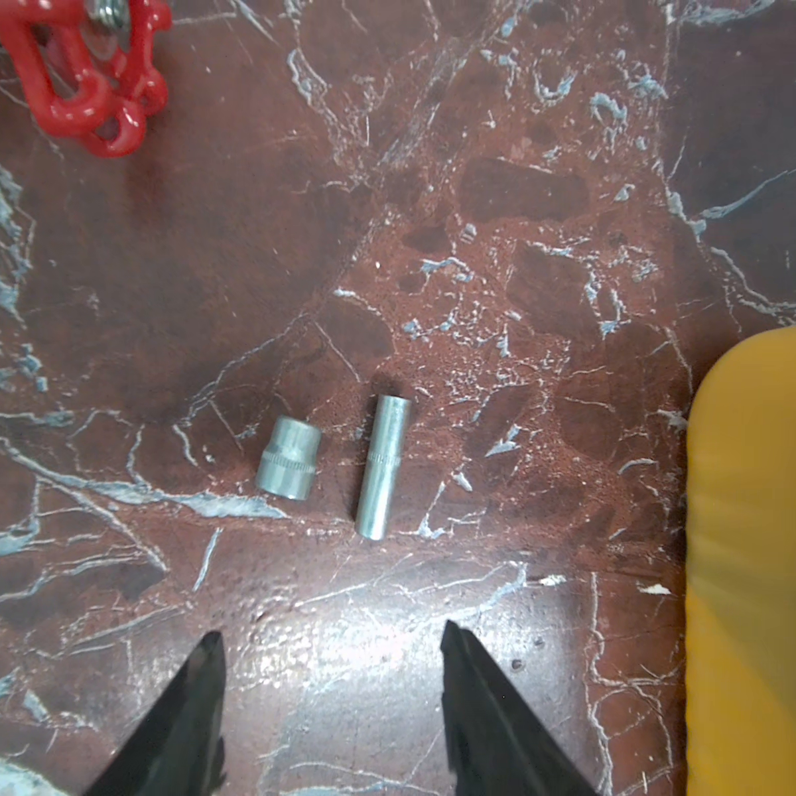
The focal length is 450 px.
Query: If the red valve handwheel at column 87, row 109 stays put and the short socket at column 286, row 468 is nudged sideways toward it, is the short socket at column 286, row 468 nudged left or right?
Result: left
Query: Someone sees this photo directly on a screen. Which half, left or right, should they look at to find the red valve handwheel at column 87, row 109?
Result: left
